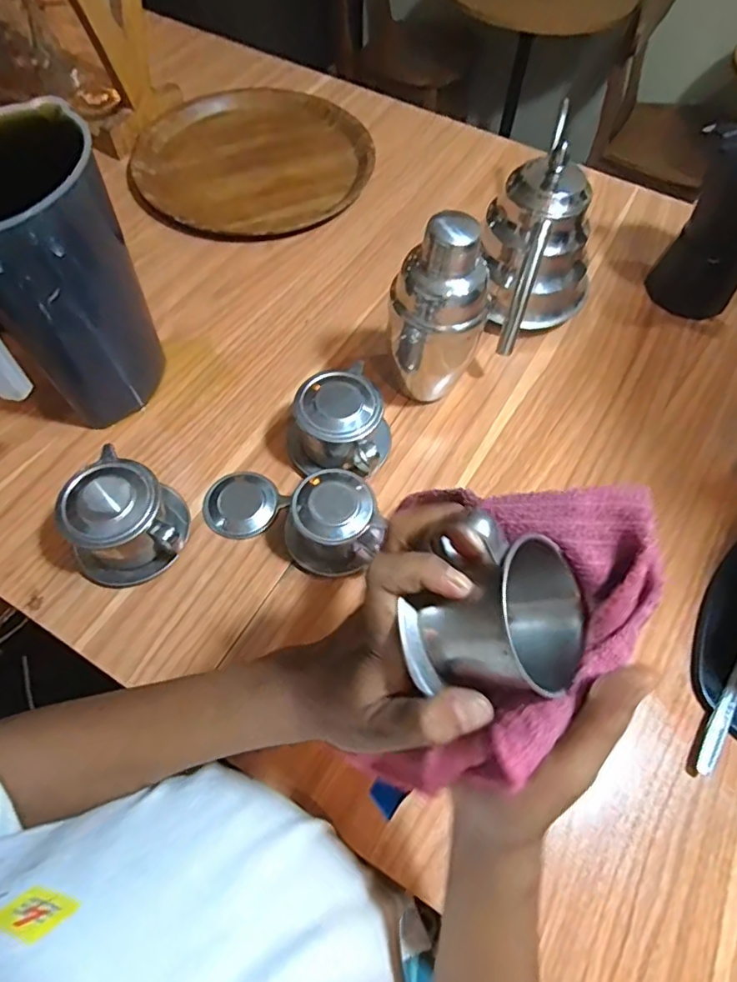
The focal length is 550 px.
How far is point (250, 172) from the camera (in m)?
0.689
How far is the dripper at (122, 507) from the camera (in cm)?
42.8
